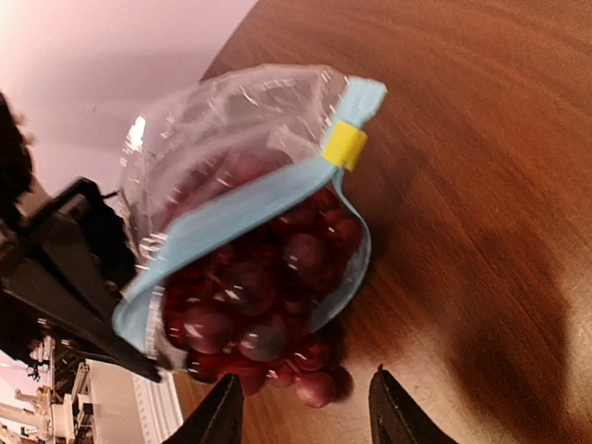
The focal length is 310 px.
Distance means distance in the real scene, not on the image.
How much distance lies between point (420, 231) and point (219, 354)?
0.108m

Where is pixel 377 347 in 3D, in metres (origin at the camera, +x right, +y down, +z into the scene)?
(0.038, 0.063, 0.143)

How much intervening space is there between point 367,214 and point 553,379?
12.5 cm

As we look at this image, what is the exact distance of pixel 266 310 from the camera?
12.8 cm

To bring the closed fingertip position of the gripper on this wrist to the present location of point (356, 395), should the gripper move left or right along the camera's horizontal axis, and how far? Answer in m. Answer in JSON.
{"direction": "right", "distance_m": 0.027}

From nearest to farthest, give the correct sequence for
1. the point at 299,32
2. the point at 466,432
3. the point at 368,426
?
the point at 466,432
the point at 368,426
the point at 299,32

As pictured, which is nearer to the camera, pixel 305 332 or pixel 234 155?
pixel 234 155

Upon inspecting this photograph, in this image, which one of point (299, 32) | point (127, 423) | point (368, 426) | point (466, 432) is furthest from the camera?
point (127, 423)

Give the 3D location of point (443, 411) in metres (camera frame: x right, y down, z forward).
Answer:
(0.063, 0.084, 0.110)

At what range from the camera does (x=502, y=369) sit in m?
0.099

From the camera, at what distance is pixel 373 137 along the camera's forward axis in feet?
0.595

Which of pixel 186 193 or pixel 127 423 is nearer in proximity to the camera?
pixel 186 193

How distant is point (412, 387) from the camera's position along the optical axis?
12.4 centimetres

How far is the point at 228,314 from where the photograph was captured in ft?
0.391

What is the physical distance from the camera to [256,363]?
0.133m

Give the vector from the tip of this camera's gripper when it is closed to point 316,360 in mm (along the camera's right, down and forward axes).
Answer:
(7, 16, 55)

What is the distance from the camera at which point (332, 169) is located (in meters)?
0.106

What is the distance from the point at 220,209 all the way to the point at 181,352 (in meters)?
0.065

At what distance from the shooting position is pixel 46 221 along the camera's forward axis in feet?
0.398

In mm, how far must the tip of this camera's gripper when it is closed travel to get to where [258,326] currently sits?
38

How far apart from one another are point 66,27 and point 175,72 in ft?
0.718

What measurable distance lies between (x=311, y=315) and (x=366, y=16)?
22.8 centimetres

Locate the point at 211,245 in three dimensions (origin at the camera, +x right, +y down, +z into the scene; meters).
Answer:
(-0.029, 0.008, 0.098)

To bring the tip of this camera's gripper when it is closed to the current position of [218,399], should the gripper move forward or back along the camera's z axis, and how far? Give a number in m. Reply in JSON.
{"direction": "back", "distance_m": 0.018}

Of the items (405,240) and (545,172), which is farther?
(405,240)

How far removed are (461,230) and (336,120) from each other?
0.250 feet

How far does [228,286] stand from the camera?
11.6cm
